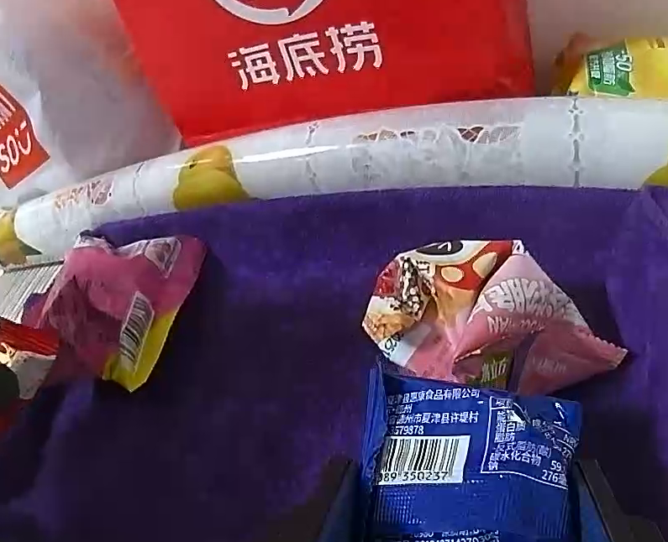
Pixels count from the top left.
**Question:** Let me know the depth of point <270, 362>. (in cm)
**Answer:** 23 cm

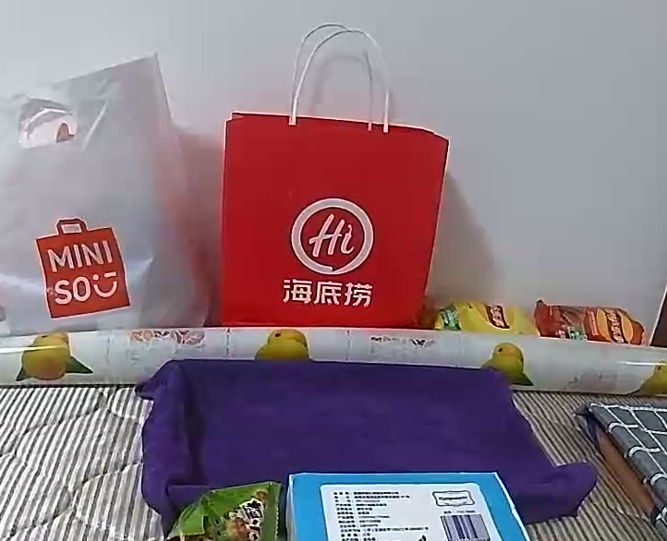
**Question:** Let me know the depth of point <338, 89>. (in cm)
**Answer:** 67 cm

